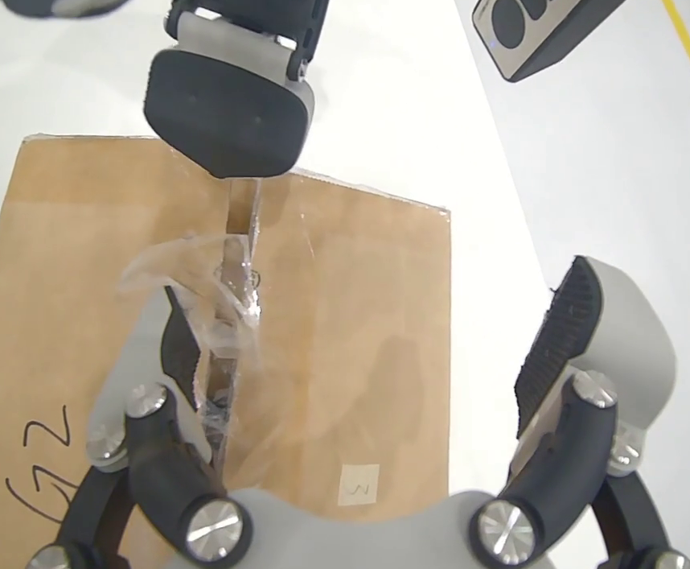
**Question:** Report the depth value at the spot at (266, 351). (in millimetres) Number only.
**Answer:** 193

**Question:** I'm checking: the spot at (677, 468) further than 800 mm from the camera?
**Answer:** Yes

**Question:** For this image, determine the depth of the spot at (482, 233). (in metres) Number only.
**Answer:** 0.418

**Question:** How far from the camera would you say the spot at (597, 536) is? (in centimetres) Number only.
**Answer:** 38.8

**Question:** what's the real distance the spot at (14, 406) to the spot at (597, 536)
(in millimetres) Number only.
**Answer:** 517

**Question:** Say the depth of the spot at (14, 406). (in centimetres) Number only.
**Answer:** 17.6

